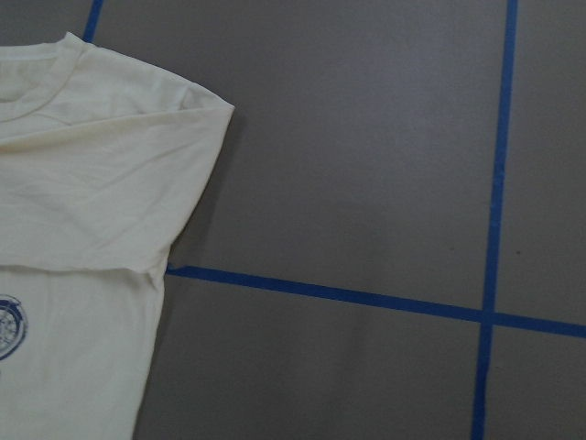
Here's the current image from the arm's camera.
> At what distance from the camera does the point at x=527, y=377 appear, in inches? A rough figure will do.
Looks like 13in.
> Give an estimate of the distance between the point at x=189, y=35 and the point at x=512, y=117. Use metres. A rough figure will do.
0.31m or so.
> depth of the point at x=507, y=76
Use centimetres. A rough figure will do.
39cm from the camera.
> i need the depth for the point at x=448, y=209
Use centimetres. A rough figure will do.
Around 37cm.
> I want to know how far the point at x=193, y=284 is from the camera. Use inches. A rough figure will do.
Estimated at 14in.
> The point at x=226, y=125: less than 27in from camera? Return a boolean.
True
